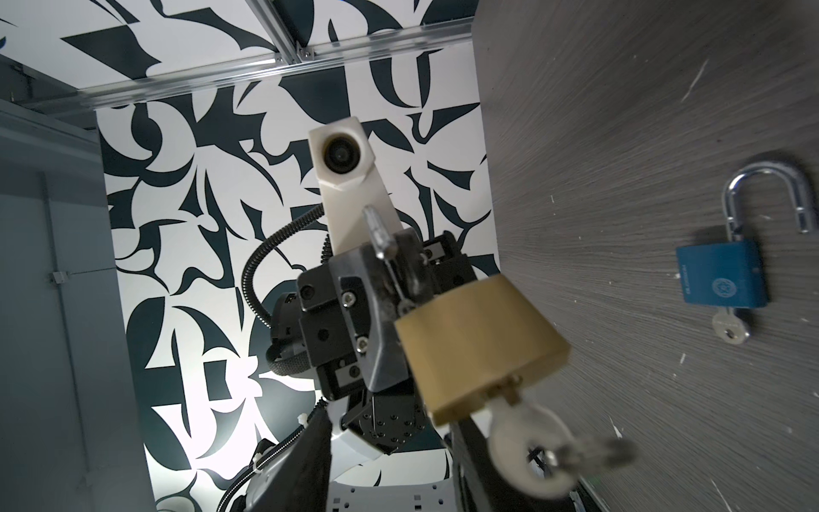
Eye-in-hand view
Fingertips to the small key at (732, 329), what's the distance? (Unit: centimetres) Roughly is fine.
About 21 cm.
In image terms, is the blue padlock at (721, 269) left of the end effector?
no
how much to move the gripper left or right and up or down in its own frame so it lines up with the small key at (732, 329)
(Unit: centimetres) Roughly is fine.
Move the gripper 20 cm right and 2 cm down.
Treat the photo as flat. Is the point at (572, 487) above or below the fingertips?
In the photo, the point at (572, 487) is below the fingertips.
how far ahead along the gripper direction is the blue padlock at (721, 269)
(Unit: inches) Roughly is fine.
The blue padlock at (721, 269) is 3 in ahead.
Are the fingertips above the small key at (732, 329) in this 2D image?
No.
